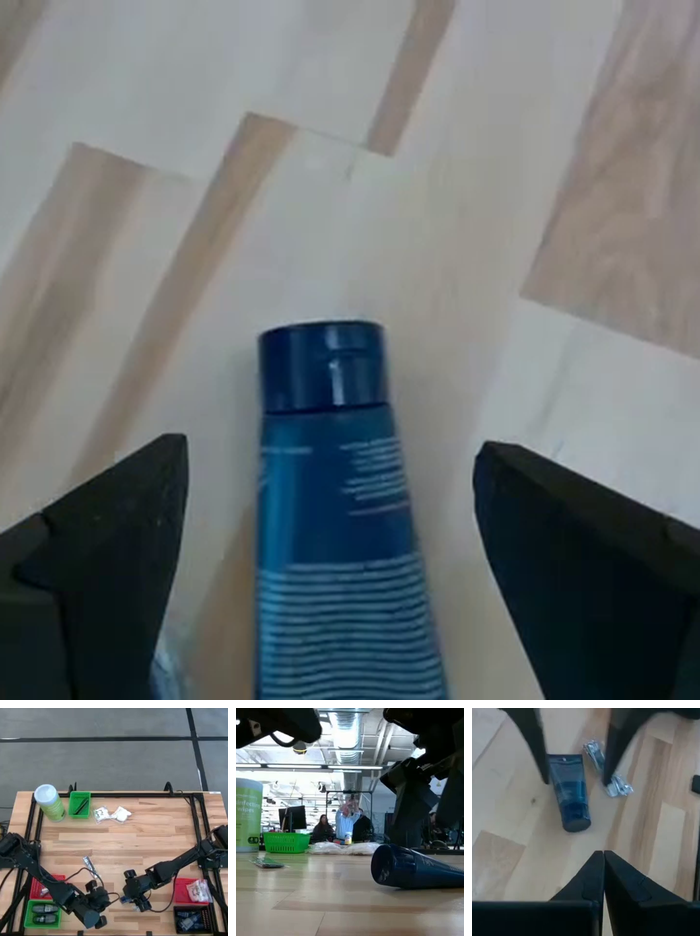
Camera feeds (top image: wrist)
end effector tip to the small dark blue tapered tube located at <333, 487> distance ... 19 mm
